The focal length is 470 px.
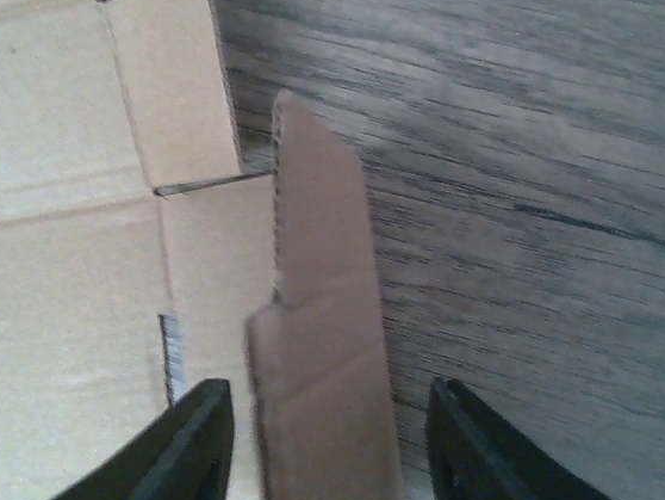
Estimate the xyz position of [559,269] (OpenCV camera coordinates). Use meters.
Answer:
(0.054, 0.005, 0.111)

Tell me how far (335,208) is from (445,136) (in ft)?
0.15

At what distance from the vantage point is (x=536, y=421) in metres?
0.11

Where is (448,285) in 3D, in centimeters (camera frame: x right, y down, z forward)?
(2.8, 0.9, 11.4)

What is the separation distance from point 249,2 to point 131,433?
0.381 ft

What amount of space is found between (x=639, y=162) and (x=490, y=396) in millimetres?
66

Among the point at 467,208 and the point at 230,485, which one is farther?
the point at 467,208

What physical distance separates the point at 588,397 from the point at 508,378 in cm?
1.9

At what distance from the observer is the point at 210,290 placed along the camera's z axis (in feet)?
0.39

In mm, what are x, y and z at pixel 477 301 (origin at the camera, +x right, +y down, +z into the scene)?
(35, 12, 113)

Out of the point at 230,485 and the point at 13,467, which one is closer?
the point at 230,485

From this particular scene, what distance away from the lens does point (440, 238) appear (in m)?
0.11

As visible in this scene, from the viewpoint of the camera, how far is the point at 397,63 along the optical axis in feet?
0.38

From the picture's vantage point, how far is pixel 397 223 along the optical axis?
115 millimetres

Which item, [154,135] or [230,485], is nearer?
[230,485]

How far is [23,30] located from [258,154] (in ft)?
0.25

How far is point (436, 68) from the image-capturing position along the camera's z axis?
0.12 metres

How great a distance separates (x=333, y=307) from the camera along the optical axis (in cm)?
7.8

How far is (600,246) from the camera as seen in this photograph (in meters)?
0.11

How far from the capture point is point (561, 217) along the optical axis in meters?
0.11

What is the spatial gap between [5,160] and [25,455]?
0.261 feet
